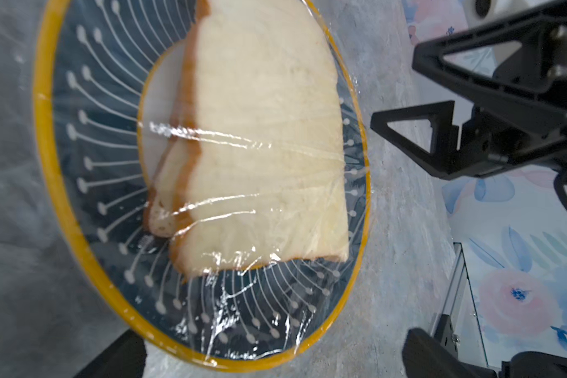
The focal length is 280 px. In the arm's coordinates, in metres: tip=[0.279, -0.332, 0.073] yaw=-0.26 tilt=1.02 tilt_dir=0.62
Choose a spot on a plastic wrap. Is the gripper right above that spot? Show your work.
Plastic wrap: at (236, 317)
Where the gripper would land: (219, 323)
Error right in the picture ≈ 0.010 m
Error up in the picture ≈ 0.001 m
Picture right, in the arm's axes = (cos(yaw), sin(yaw)) = (cos(-0.26), sin(-0.26)) = (0.966, -0.257)
Picture up, in the arm's axes = (-sin(yaw), cos(yaw)) = (0.257, 0.966)
Move = error right × picture right + error up × picture up = 0.010 × (0.966, -0.257) + 0.001 × (0.257, 0.966) = (0.010, -0.002) m
New position = tip + move = (0.279, -0.332) + (0.010, -0.002) = (0.289, -0.334) m
Length of the move = √(0.010² + (-0.002)²) = 0.010 m
Lined up (within 0.02 m)? 0.010 < 0.02, so yes
